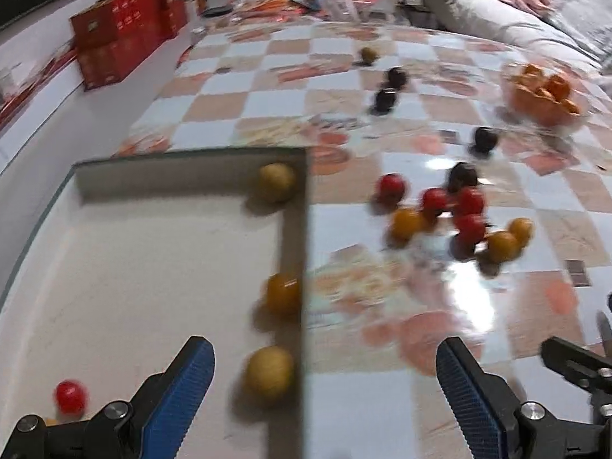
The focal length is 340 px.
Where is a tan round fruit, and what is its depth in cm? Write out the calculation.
Location: (270, 367)
Endpoints: (251, 356), (290, 388)
Size in the image = sqrt((290 - 251)^2 + (388 - 356)^2) = 50 px
Real size ≈ 2.3 cm
Distance = focal length * real size / size in the image = 340 * 2.3 / 50 = 15.6 cm
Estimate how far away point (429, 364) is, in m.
0.174
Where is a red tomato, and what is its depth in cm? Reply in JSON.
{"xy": [71, 397], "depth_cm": 13.1}
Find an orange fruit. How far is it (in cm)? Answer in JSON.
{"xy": [282, 290], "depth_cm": 17.7}
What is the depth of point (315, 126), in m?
0.310
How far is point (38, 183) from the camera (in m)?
1.093
